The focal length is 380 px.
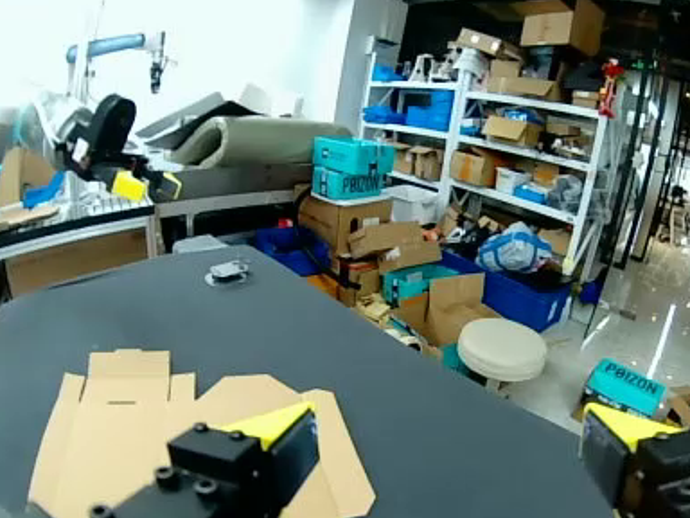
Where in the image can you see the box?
(119,434)

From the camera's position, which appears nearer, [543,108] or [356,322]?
[356,322]

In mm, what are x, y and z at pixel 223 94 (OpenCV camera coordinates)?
(-1138, -1397, 2980)

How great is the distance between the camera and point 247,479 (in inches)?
2.82

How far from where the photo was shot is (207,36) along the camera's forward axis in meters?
2.676

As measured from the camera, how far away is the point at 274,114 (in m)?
3.127

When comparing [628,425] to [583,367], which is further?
[583,367]

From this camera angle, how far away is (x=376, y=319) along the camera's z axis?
71.82 inches

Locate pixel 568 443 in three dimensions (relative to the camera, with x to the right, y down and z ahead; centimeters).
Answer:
(26.9, 23.9, 37.4)

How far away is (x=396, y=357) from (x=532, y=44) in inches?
100.41

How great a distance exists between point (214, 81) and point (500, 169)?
2498 mm

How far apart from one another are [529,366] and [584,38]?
2.235m

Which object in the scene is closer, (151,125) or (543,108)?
(543,108)

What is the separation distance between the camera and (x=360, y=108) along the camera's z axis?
3621mm

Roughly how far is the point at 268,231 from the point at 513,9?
10.988 ft

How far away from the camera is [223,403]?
0.439 m

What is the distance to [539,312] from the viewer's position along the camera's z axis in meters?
1.984

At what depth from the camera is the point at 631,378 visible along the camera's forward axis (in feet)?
4.217
